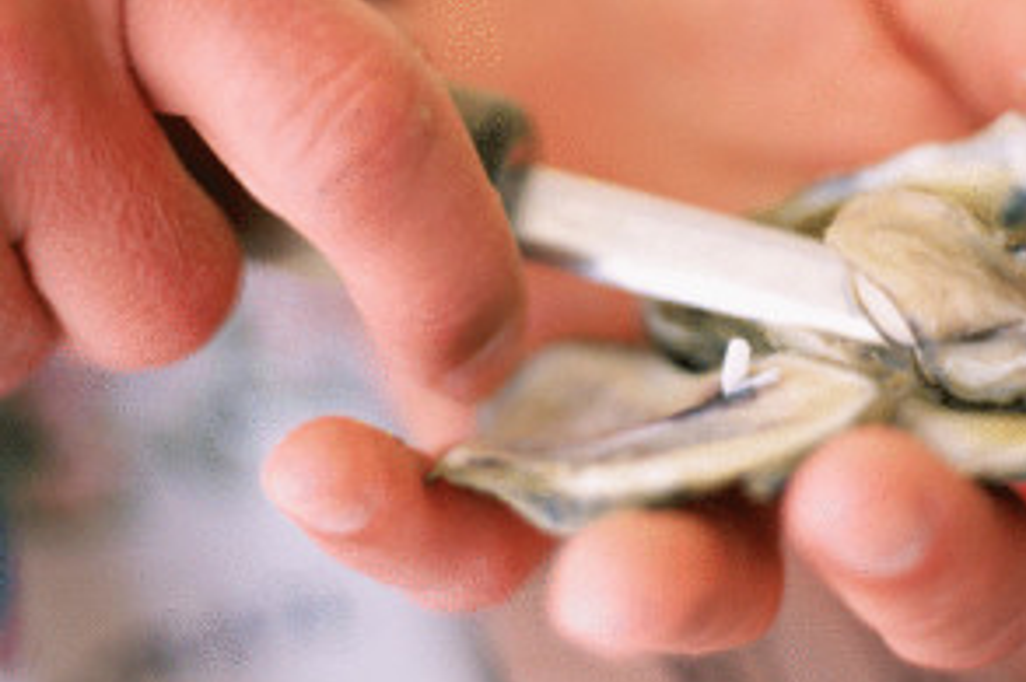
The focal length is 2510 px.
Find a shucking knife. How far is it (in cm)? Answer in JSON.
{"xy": [660, 239], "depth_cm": 26.8}
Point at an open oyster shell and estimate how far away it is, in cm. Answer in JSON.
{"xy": [831, 382], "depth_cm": 26.1}
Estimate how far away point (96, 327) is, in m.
0.267
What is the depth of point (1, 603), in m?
0.302
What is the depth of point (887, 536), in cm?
23.8
